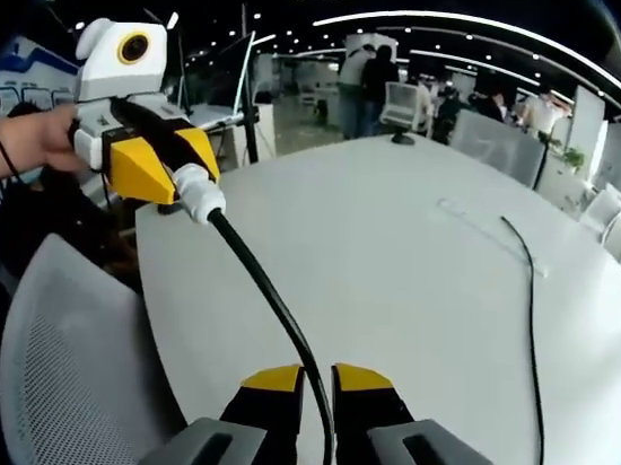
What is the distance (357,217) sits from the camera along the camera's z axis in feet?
1.436

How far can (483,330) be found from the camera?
23.4cm

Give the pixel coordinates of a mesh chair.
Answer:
(60, 353)

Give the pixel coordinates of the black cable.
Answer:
[264, 290]

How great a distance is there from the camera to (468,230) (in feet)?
1.340

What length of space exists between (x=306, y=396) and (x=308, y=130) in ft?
13.336

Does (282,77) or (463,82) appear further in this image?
(282,77)

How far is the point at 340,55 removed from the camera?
3.480 metres

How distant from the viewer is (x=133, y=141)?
0.318 ft

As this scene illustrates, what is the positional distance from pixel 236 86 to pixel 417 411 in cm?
73.2

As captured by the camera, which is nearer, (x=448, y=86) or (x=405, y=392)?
(x=405, y=392)

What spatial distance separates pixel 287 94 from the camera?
4.409 meters

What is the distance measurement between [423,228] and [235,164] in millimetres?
1952

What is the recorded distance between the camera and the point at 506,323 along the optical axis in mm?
235

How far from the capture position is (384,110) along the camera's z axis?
8.822 feet

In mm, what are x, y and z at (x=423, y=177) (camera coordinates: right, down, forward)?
(317, -158, 607)

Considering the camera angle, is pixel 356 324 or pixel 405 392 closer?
pixel 405 392

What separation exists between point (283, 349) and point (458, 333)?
0.701 feet

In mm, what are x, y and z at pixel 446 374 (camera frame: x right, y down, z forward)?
(150, 151, 196)
